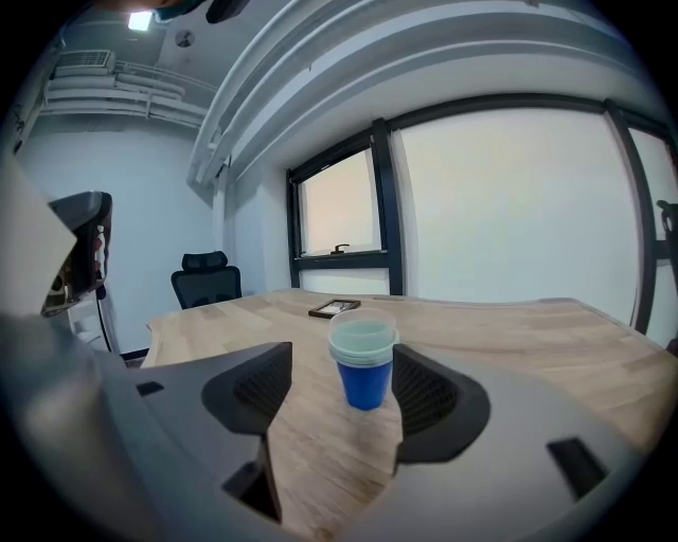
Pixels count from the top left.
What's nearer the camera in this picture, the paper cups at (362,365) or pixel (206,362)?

pixel (206,362)

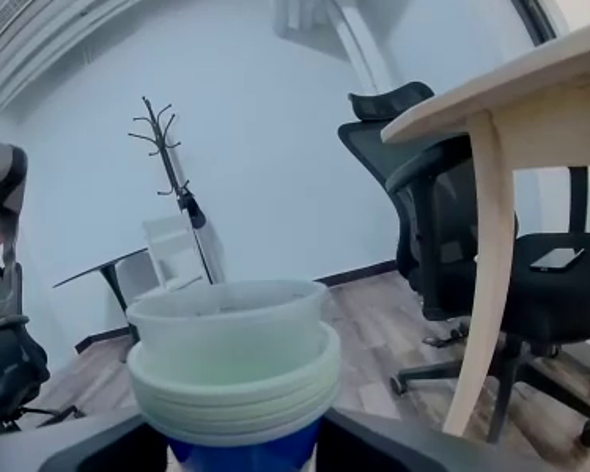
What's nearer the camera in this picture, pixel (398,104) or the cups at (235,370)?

cups at (235,370)

